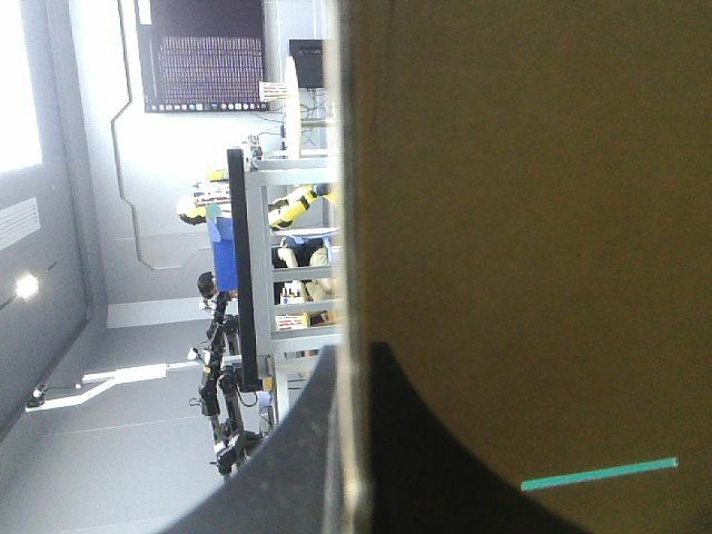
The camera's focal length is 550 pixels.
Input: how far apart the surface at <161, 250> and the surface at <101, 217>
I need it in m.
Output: About 0.48 m.
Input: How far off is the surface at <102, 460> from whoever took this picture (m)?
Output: About 3.06 m.
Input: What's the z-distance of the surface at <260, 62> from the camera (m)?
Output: About 3.99 m.
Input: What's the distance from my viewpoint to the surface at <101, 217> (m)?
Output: About 4.02 m.
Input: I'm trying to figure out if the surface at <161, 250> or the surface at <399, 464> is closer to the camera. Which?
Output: The surface at <399, 464>.
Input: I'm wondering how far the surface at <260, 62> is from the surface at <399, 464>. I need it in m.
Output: About 4.18 m.
